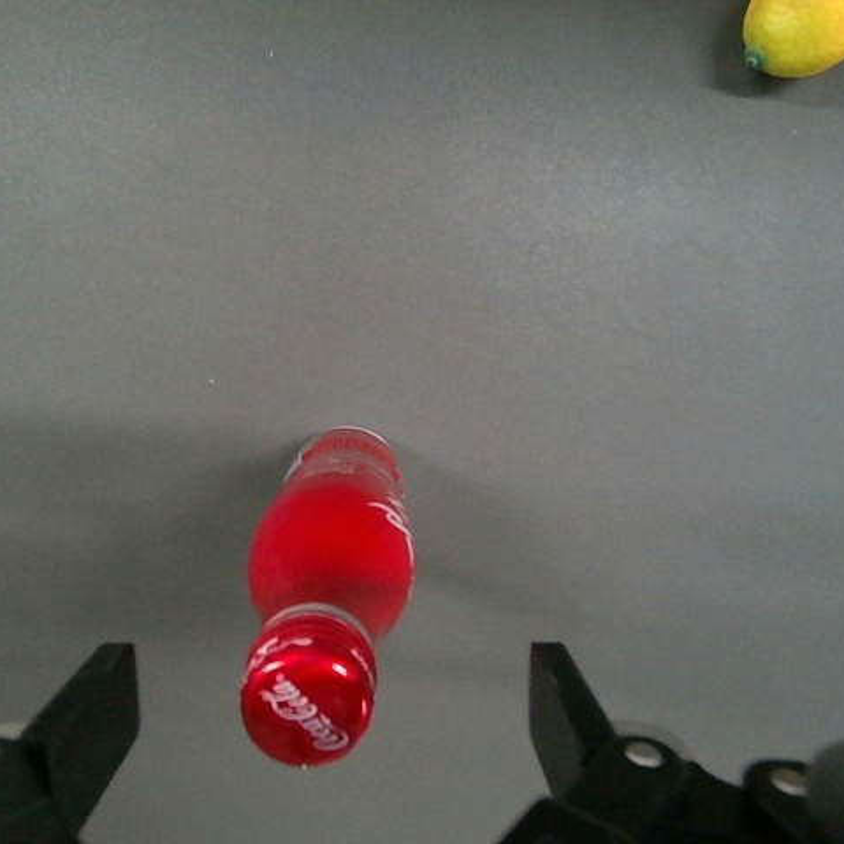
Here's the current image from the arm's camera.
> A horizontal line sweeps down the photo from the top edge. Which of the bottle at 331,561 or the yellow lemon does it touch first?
the yellow lemon
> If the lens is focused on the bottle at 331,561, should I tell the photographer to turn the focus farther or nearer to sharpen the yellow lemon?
farther
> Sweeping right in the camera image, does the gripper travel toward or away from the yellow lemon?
toward
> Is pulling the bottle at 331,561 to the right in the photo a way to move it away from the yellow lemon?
no
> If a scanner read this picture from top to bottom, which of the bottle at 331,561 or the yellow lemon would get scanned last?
the bottle
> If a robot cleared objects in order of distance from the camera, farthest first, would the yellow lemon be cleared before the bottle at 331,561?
yes
